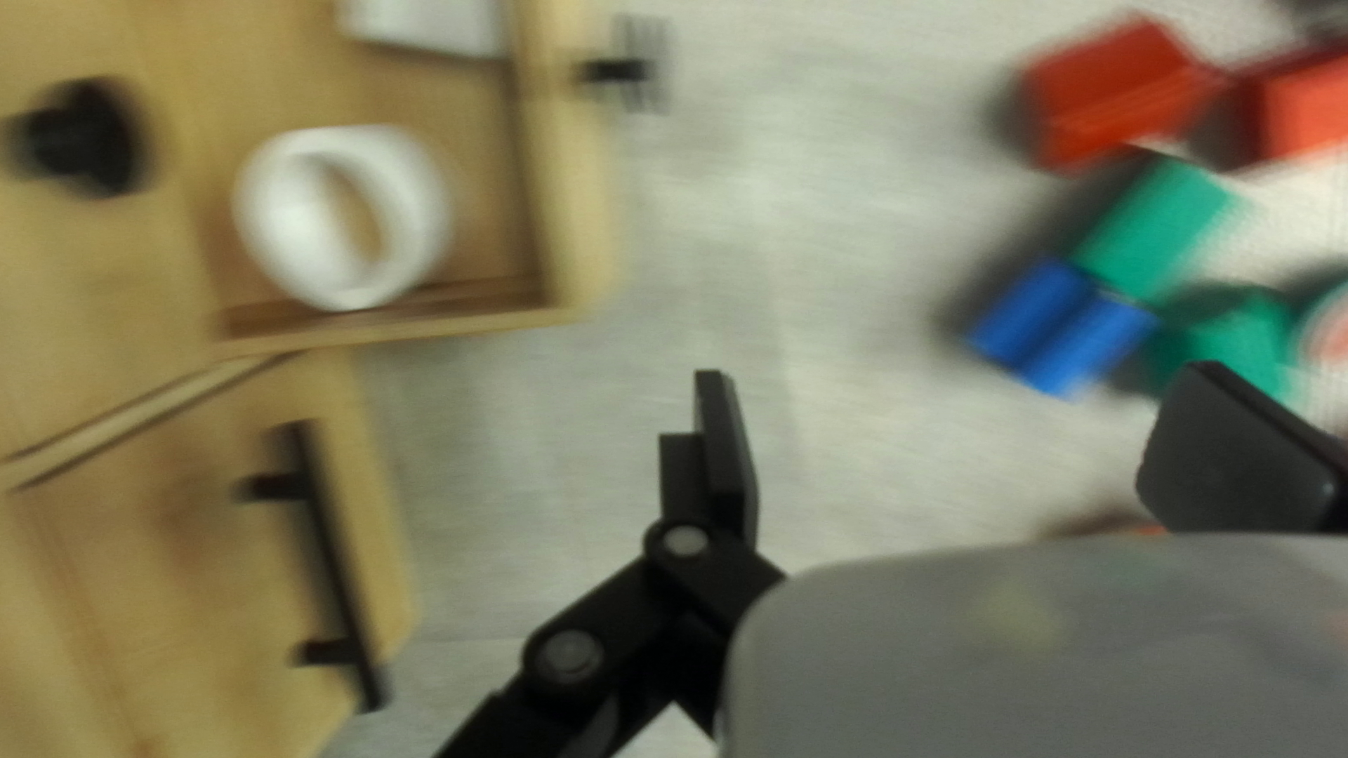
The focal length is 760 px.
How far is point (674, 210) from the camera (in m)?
0.304
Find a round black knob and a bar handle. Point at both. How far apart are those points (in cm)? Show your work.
Round black knob: pixel (83, 137), depth ≈ 19.2 cm
Bar handle: pixel (331, 568), depth ≈ 28.5 cm
Gap in the image plane ≈ 13.4 cm
Depth gap = 28.5 − 19.2 = 9.3 cm
Distance = √(gap in the image plane² + depth gap²) = √(13.4² + 9.3²) = 16.3 cm
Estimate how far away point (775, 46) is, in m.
0.276
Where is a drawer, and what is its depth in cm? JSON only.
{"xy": [586, 210], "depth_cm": 23.6}
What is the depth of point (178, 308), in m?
0.239
